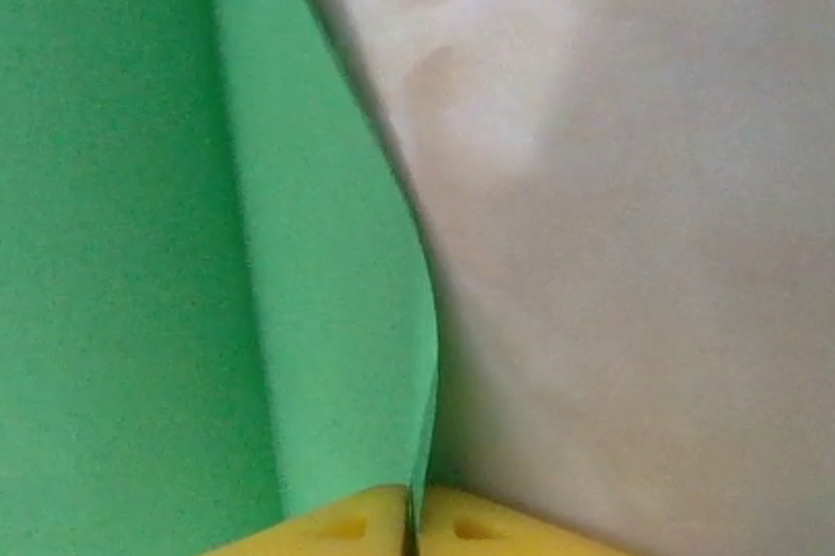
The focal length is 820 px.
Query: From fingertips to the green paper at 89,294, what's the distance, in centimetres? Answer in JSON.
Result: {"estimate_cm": 4.8}
